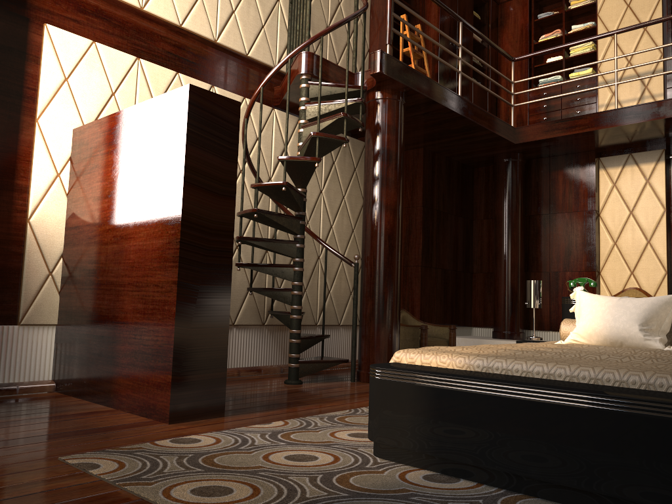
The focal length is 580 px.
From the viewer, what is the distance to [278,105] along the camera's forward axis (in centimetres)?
488

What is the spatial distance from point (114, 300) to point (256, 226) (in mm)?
1733

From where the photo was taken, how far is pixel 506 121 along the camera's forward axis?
21.9ft

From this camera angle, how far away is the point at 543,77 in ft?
22.2

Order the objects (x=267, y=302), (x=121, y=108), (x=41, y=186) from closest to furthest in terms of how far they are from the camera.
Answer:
1. (x=41, y=186)
2. (x=121, y=108)
3. (x=267, y=302)

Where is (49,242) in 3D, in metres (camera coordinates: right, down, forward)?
(-1.67, -0.06, 3.39)

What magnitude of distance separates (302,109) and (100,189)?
161 cm

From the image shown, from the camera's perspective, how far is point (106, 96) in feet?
12.1

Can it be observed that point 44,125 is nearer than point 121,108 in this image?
Yes

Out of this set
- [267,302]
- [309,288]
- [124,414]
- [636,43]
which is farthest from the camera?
[636,43]

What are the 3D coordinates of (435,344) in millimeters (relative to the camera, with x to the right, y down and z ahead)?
(850, 788, 4976)

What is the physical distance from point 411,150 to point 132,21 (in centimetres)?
306

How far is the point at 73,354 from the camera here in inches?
127

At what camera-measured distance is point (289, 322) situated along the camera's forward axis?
13.5 feet

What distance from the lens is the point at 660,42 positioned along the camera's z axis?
18.4 ft

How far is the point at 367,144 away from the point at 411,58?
1.45 metres

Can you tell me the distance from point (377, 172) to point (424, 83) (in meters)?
0.83

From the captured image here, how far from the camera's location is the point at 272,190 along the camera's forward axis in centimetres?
387

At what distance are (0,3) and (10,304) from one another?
5.64 ft

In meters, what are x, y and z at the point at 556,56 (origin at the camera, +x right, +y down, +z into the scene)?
(2.53, -2.25, 6.69)

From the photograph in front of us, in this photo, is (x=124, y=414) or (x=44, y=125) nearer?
(x=124, y=414)

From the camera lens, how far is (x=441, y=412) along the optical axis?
6.22ft

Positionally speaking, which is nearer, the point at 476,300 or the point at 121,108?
the point at 121,108
